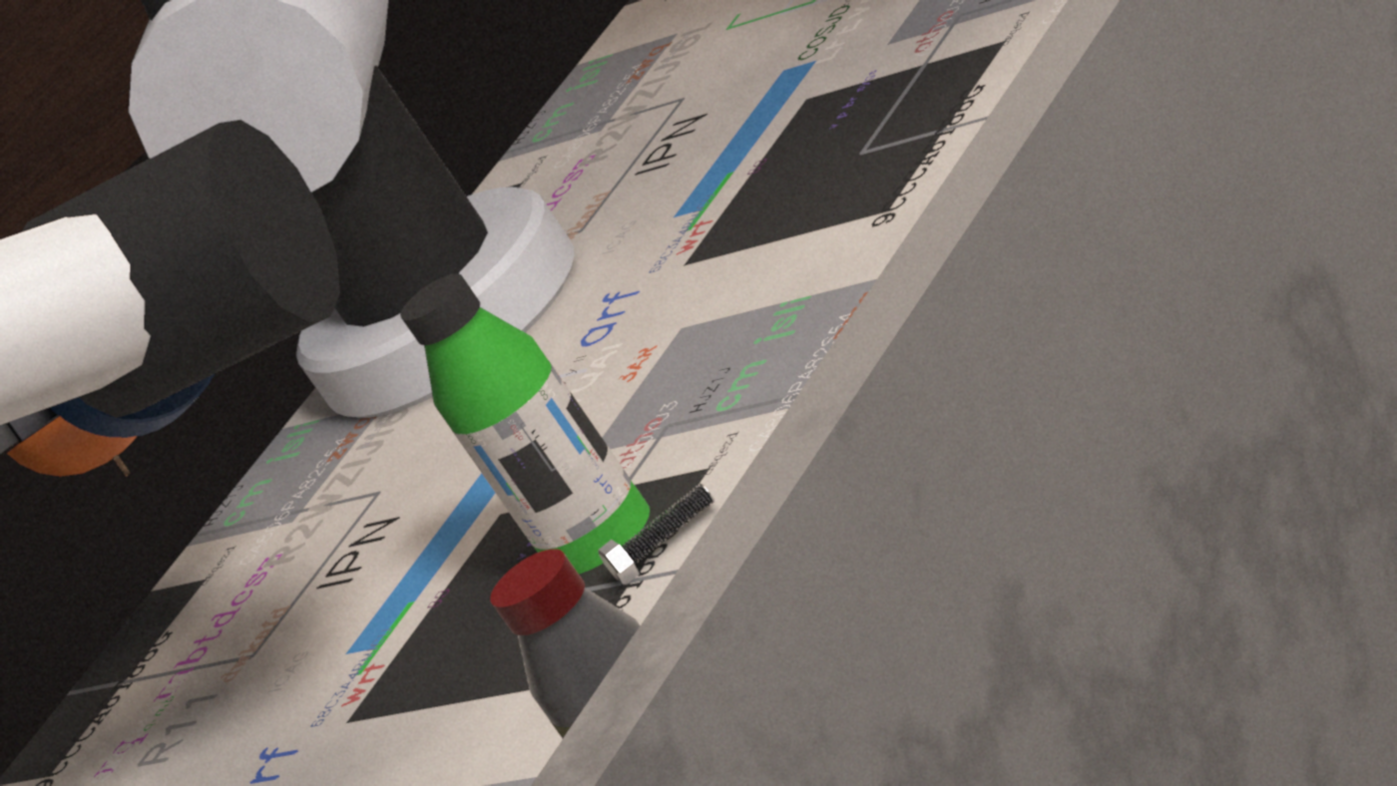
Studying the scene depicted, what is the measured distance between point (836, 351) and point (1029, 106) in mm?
94

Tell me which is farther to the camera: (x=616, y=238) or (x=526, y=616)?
(x=616, y=238)

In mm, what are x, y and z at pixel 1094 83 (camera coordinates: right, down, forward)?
(95, -74, 993)

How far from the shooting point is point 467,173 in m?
4.483

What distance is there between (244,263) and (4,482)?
303.3 cm

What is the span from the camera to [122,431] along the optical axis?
1699 mm

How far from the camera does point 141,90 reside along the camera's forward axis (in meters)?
1.884

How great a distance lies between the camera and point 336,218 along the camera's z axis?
1930 millimetres

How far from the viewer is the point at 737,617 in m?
0.863

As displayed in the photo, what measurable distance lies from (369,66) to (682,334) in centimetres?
20.3

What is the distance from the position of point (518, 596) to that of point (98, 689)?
0.524m

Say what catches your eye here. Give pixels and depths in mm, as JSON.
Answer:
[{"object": "bottle", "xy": [523, 426], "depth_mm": 1660}]

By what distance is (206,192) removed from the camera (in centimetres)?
151.9

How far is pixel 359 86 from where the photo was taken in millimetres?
1880

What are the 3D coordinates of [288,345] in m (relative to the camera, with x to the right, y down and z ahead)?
(-0.431, -0.050, 4.345)

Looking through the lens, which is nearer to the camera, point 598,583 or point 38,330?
point 38,330

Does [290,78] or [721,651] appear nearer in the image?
[721,651]

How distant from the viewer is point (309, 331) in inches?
78.77
